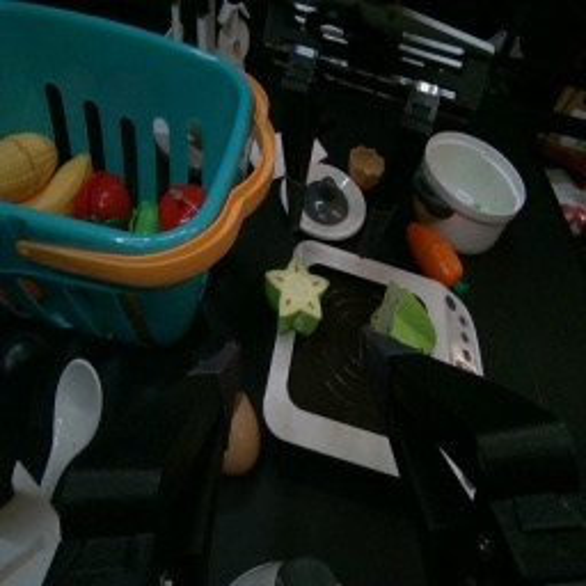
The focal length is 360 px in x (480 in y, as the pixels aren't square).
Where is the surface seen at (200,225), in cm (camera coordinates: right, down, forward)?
(-5.4, -3.0, 20.7)

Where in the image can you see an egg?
[239,431]

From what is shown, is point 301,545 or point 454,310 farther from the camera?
point 454,310

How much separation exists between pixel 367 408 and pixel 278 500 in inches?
3.34

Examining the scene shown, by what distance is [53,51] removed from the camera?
317mm

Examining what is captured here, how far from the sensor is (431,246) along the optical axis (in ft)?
1.304

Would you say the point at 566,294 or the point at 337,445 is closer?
the point at 337,445

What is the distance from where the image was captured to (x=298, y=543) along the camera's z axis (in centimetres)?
25.1

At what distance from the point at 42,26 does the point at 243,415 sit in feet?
1.002

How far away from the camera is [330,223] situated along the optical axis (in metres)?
0.419

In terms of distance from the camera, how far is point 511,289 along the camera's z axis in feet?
1.394

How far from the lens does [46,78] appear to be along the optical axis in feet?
1.073

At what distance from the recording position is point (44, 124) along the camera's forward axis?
1.133 ft

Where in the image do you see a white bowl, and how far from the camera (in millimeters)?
(474, 188), 488 millimeters

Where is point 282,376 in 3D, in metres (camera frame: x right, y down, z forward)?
(-0.009, 0.047, 0.281)

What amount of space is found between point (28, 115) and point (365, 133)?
41.4cm

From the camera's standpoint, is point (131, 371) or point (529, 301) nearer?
point (131, 371)

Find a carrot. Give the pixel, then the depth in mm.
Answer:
(436,252), 393 mm

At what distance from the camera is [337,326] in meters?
0.315

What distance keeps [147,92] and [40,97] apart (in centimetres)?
10.5
